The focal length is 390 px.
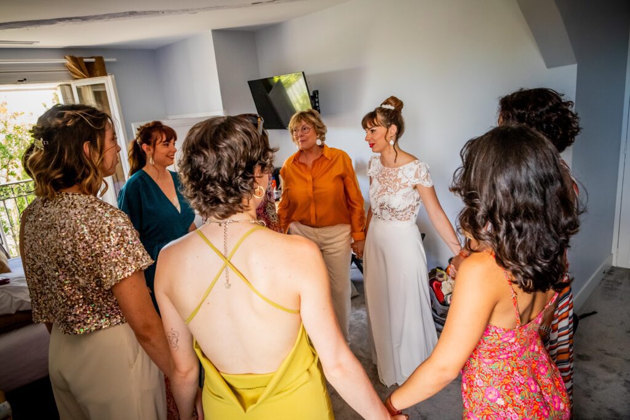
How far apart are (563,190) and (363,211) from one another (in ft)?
5.75

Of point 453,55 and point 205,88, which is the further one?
point 205,88

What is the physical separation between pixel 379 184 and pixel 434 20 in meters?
1.61

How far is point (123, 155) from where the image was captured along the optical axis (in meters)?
4.85

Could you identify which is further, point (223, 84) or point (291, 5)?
point (223, 84)

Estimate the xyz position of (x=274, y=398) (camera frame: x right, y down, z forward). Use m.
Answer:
(-0.11, 0.51, 1.04)

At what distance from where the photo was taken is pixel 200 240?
39.9 inches

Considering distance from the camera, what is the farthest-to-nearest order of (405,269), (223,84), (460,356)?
(223,84) → (405,269) → (460,356)

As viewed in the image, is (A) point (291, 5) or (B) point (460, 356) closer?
(B) point (460, 356)

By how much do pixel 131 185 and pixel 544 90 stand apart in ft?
6.68

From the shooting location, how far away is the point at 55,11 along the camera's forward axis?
2059mm

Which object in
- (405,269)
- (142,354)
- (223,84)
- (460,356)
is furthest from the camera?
(223,84)

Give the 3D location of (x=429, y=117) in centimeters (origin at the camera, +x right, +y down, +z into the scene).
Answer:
(95, -77, 322)

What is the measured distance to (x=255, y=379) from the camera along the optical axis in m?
1.05

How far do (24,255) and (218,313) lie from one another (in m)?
0.81

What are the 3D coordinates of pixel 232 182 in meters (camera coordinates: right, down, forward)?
(-0.21, -0.07, 0.98)

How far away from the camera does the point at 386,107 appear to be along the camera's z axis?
2338 mm

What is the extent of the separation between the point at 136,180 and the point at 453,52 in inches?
96.9

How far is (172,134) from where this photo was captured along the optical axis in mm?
2293

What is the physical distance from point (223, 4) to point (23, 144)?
20.0ft

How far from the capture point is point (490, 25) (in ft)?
9.02

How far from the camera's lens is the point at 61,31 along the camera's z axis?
3.06 metres

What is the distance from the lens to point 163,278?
3.41 feet
